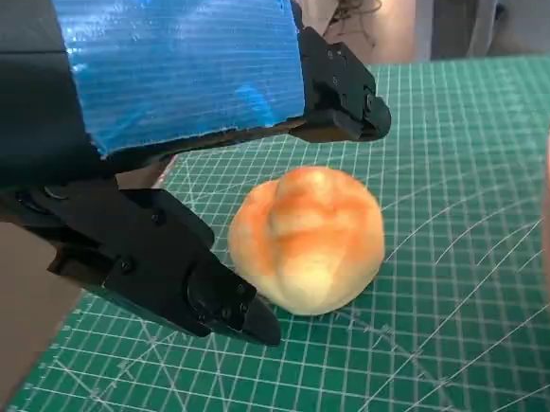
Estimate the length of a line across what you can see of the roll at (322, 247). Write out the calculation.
True span ≈ 7.6 cm
Endpoints: (254, 188), (366, 286)
Apparent span = √((366 − 254)² + (286 − 188)²) = 149 px
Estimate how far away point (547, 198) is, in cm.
10.0
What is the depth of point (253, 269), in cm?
17.2
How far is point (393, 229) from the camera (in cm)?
21.3
